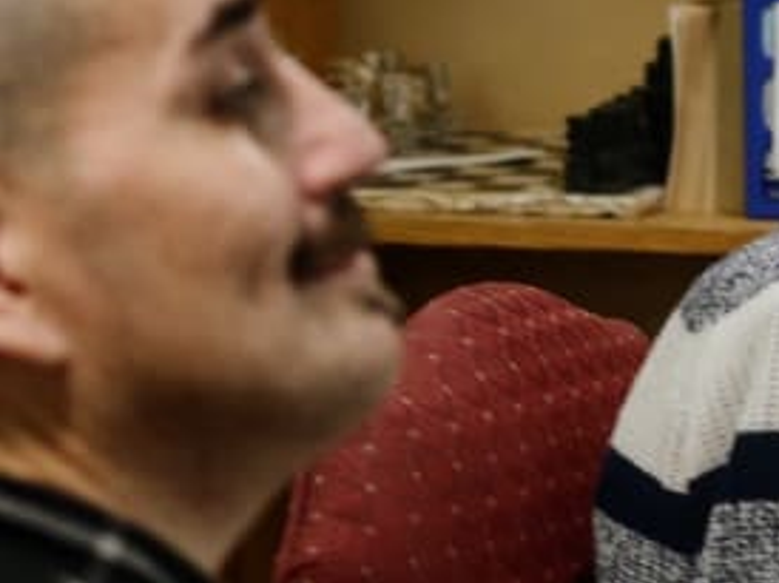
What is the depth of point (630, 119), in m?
3.740
